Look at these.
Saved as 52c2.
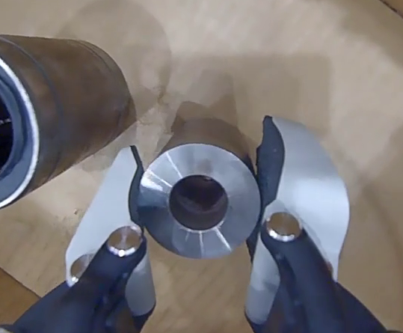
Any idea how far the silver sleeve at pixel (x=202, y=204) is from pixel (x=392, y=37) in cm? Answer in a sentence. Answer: Going straight from the silver sleeve at pixel (x=202, y=204) to pixel (x=392, y=37) covers 9.6 centimetres.
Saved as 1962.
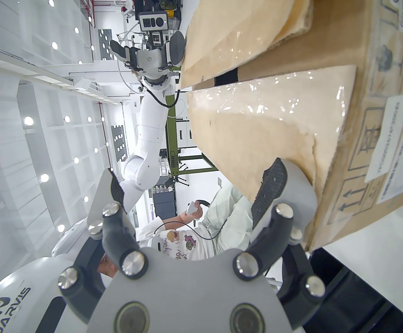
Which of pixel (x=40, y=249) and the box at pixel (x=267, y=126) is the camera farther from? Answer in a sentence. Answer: As for pixel (x=40, y=249) and the box at pixel (x=267, y=126), the farther away is pixel (x=40, y=249).
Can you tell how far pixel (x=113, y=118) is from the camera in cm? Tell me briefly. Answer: The depth of pixel (x=113, y=118) is 665.1 centimetres.
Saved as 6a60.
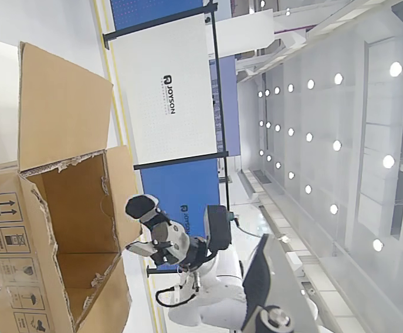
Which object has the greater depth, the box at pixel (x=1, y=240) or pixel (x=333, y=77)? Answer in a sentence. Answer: Comparing the box at pixel (x=1, y=240) with pixel (x=333, y=77), the object at greater depth is pixel (x=333, y=77).
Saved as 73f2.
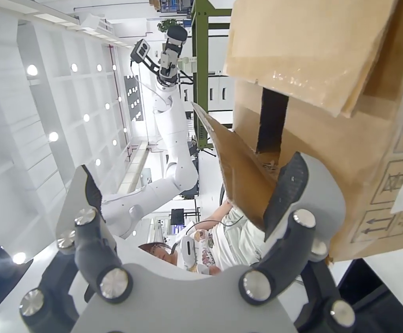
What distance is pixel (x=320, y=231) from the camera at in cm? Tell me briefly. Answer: The camera sees pixel (x=320, y=231) at a depth of 8.1 centimetres.
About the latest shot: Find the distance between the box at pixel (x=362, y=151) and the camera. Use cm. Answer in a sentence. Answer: The z-distance from the camera to the box at pixel (x=362, y=151) is 11.3 centimetres.
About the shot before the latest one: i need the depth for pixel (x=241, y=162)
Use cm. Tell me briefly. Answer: Pixel (x=241, y=162) sits 841.8 centimetres from the camera.
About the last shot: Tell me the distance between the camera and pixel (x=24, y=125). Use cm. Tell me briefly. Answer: Pixel (x=24, y=125) appears at a camera distance of 344.1 centimetres.
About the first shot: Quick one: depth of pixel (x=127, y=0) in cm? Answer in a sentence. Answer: From the look of it, pixel (x=127, y=0) is 14.4 centimetres from the camera.
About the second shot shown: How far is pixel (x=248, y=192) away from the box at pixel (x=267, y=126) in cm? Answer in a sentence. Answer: A straight line from pixel (x=248, y=192) to the box at pixel (x=267, y=126) would be 7.1 centimetres long.
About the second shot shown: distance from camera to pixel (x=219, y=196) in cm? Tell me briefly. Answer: Along the camera's viewing axis, pixel (x=219, y=196) is 85.9 centimetres out.
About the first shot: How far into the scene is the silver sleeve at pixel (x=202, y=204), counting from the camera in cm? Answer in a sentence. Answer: The silver sleeve at pixel (x=202, y=204) appears at a camera distance of 10.9 centimetres.
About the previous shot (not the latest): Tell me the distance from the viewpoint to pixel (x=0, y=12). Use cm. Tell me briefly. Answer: Looking through the camera, pixel (x=0, y=12) is about 141.9 centimetres away.
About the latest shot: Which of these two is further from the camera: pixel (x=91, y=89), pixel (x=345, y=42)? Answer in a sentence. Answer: Given pixel (x=91, y=89) and pixel (x=345, y=42), the farther one from the lens is pixel (x=91, y=89).
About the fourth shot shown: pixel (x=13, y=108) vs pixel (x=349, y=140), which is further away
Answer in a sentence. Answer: Seen from the camera, of pixel (x=13, y=108) and pixel (x=349, y=140) the further one is pixel (x=13, y=108).
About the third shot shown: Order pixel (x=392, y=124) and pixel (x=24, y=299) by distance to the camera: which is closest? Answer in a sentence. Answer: Of pixel (x=392, y=124) and pixel (x=24, y=299), the lower depth value goes to pixel (x=24, y=299).
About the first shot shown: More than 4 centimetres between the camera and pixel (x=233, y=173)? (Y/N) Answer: Y
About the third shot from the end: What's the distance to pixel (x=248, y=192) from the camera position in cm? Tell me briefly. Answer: Pixel (x=248, y=192) lies at roughly 15.1 centimetres from the camera.
